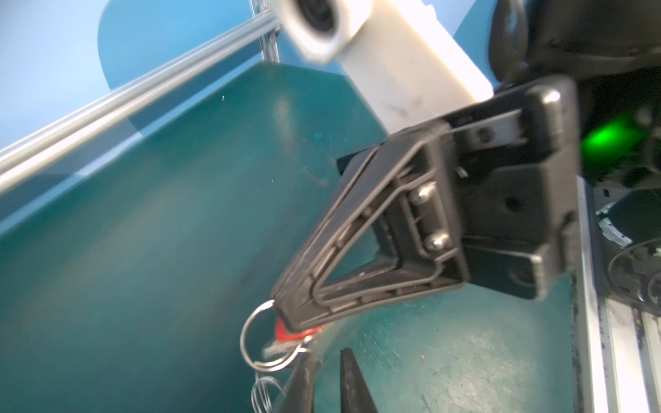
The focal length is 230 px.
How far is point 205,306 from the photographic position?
265 millimetres

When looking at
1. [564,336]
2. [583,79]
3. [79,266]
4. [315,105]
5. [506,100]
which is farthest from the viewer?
[315,105]

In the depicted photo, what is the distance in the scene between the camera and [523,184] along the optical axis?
0.078 meters

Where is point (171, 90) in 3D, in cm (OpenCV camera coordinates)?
(-29.2, -24.7, 43.9)

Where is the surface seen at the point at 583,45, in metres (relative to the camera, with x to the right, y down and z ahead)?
(0.110, -0.073, 0.099)

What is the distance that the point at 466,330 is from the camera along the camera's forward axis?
0.241 metres

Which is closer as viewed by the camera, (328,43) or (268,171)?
(328,43)

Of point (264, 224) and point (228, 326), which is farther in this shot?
point (264, 224)

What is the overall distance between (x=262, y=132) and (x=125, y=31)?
0.860 feet

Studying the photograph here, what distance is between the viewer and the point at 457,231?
9.5 centimetres

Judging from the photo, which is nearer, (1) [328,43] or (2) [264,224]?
(1) [328,43]

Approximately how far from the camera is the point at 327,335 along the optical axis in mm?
89

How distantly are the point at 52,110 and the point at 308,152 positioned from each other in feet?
1.272

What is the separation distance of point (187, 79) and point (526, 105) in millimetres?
562

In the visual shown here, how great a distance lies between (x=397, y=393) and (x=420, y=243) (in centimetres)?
18.1

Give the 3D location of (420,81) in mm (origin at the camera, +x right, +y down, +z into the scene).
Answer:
(38, -55, 93)

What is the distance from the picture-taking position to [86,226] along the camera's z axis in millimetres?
339

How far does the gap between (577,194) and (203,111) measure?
596mm

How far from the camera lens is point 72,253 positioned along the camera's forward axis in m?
0.313

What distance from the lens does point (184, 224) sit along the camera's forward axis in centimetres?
33.2

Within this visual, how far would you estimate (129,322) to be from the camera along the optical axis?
0.848 ft

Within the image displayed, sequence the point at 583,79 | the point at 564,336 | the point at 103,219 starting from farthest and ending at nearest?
the point at 103,219, the point at 564,336, the point at 583,79

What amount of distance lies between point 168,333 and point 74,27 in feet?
1.459
